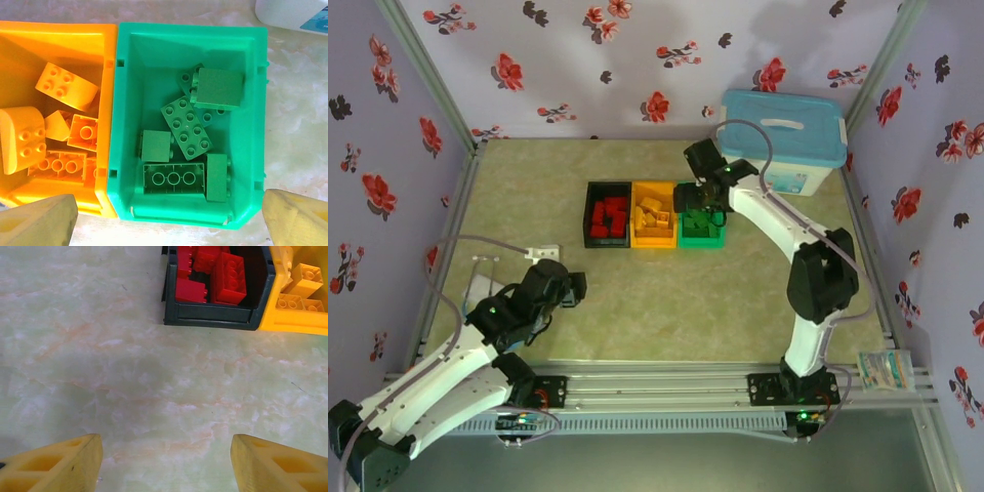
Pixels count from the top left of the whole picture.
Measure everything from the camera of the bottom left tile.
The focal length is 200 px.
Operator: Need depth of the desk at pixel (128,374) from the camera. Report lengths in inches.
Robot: 9.5
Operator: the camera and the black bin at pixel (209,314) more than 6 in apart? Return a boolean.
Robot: true
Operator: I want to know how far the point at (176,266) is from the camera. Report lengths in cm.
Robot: 21.0
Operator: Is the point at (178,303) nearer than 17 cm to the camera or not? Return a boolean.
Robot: false
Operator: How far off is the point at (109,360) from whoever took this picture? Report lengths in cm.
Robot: 24.4
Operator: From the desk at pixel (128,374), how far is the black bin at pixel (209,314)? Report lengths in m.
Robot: 0.121
